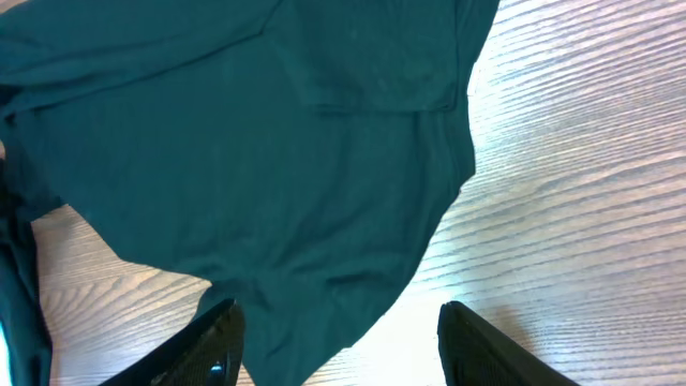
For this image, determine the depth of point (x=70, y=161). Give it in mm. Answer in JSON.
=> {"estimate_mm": 429}
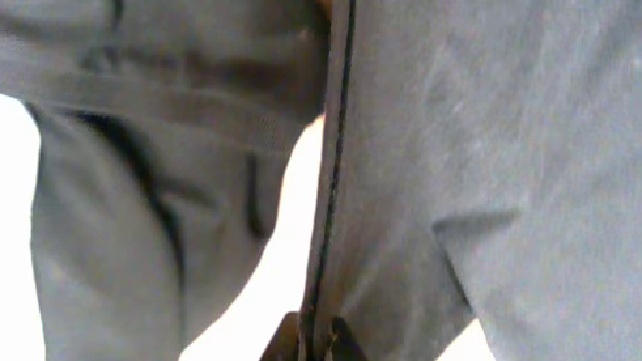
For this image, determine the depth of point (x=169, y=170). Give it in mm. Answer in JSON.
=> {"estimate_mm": 189}
